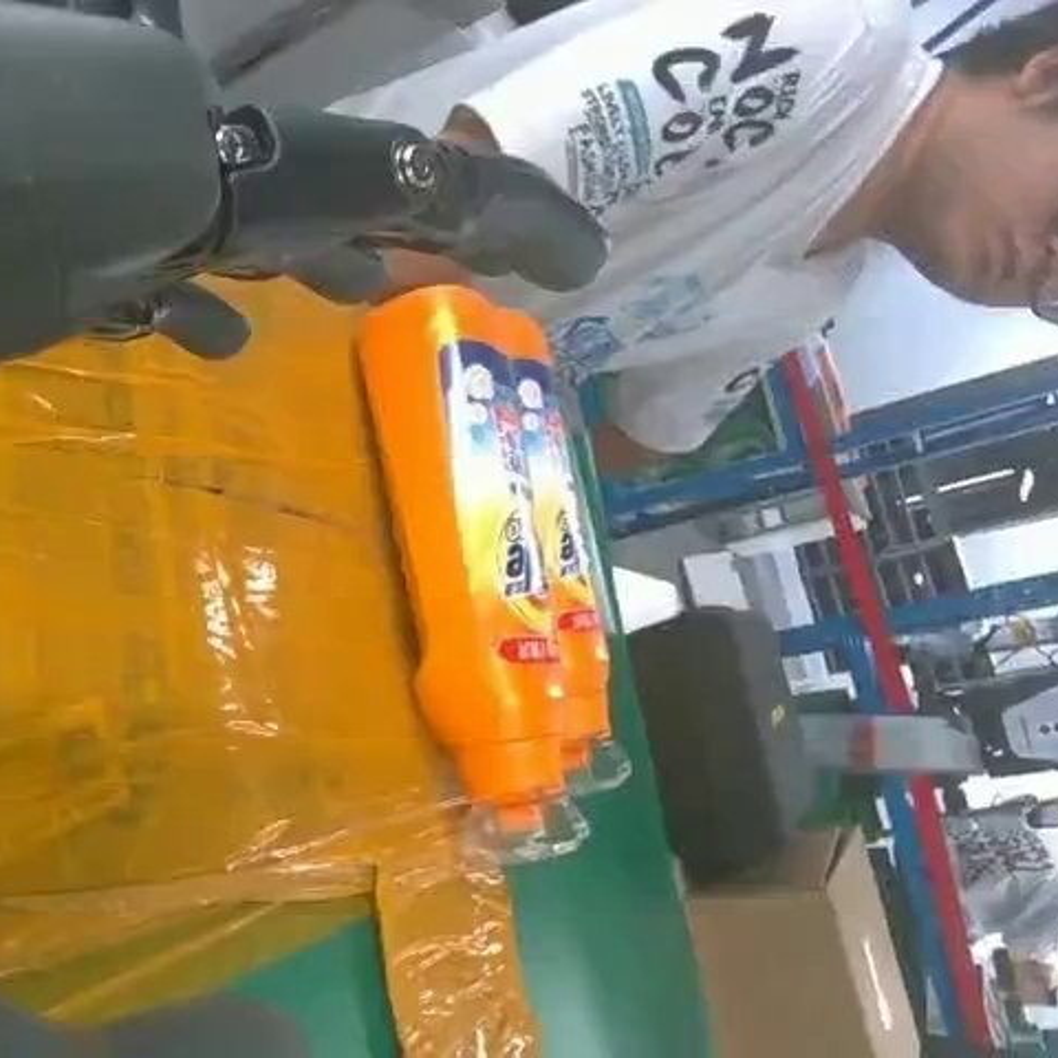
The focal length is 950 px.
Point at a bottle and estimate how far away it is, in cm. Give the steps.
Pixel: (439, 373)
Endpoints: (422, 291), (519, 861)
Size in pixels = √((519 - 422)² + (861 - 291)²) = 578 px
Actual size ≈ 29.5 cm
Depth = focal length · actual size / size in pixels = 950 · 29.5 / 578 = 48.5 cm
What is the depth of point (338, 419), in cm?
50.1
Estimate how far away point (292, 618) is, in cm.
41.8
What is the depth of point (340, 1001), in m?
0.392
